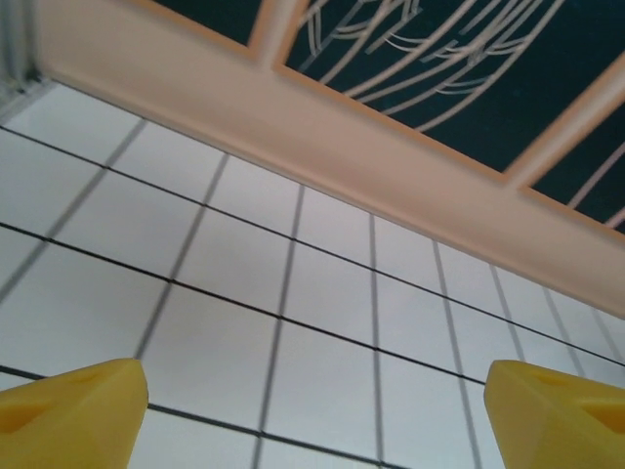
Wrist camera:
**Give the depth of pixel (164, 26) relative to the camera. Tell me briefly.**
That's 41.4 cm.

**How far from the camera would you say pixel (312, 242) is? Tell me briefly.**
Estimated at 43.0 cm.

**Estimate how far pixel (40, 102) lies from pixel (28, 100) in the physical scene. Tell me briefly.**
Straight line: 1.0 cm.

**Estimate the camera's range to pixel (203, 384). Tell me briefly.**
I'd say 28.4 cm.

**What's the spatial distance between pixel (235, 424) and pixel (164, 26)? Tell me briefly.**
About 40.1 cm apart.

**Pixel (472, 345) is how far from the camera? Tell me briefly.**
Depth: 43.2 cm.

